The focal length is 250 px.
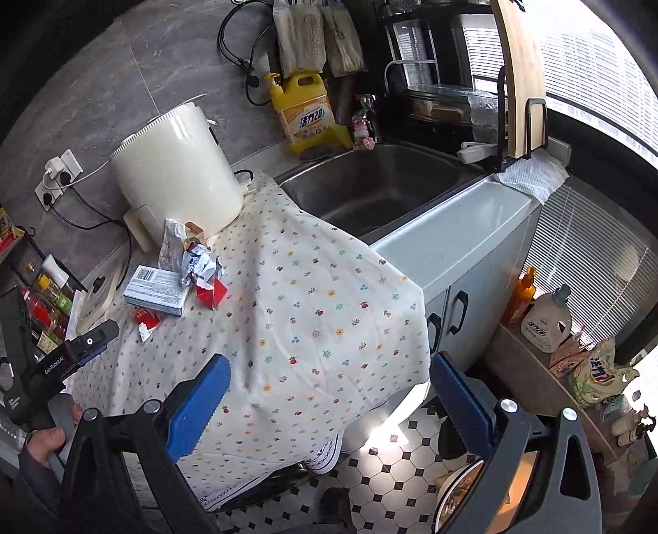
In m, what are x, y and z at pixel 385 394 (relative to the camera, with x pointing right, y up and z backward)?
(0.081, -0.163, -0.333)

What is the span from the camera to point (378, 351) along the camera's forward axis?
257mm

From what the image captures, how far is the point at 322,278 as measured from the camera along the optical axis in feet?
0.941

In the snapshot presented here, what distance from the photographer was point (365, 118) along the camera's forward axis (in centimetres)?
43.0

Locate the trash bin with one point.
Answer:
(461,497)

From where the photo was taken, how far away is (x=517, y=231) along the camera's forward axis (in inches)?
13.72

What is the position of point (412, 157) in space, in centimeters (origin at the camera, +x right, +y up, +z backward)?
(18.8, 28.0, -49.8)

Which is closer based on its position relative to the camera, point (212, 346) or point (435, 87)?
point (212, 346)

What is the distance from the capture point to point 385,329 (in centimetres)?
24.6

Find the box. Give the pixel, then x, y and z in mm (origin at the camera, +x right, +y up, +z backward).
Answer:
(158, 289), at (-254, -12, -317)

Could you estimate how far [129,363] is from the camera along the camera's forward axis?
0.959ft

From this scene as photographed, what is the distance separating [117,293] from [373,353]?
22.69 inches

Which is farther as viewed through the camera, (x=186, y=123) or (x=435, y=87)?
(x=435, y=87)

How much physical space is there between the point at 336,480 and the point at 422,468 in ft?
1.192

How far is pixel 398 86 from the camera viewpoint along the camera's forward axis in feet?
1.592

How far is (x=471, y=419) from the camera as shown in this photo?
0.067 m

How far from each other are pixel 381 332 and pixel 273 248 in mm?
186

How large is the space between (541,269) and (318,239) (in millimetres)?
702

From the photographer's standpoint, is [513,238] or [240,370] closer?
[240,370]

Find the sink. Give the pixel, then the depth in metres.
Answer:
(378, 185), 0.607 metres
